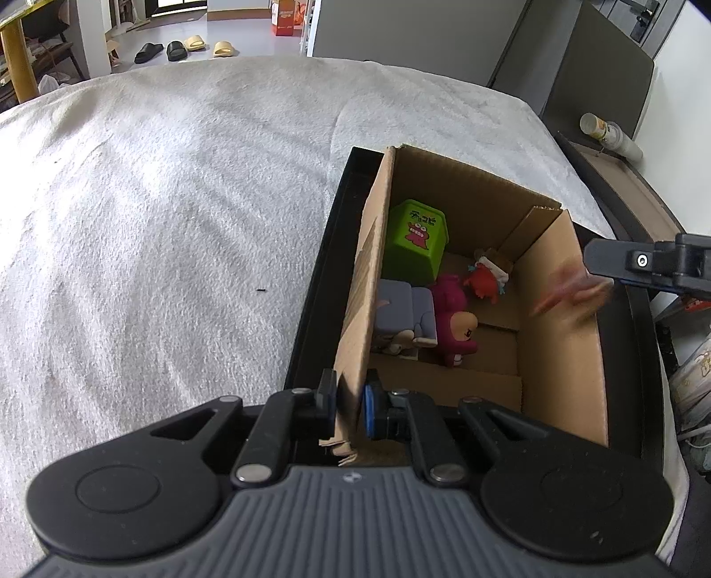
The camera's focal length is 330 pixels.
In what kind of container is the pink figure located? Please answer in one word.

Box

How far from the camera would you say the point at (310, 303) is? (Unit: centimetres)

around 23.1 cm

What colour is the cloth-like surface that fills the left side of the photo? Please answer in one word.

White

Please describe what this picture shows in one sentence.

A black gripper is positioned over an open cardboard box that holds several small colourful toys, with a pale covered surface around it and some footwear on the floor in the background.

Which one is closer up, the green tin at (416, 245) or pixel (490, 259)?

the green tin at (416, 245)

